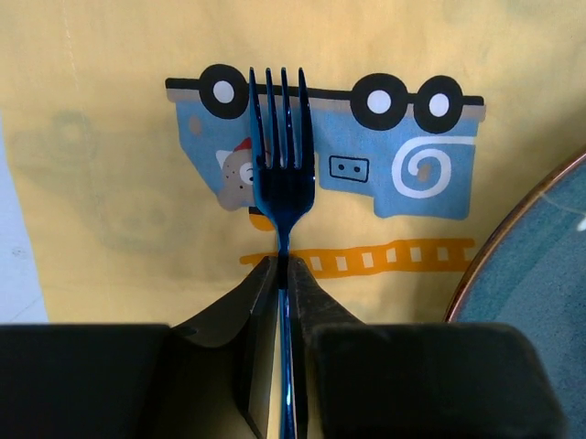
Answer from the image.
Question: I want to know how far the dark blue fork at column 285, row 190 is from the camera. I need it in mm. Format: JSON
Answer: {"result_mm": 136}

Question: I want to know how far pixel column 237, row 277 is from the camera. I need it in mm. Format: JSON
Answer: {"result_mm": 154}

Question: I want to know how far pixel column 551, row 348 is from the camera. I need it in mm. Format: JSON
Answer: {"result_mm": 143}

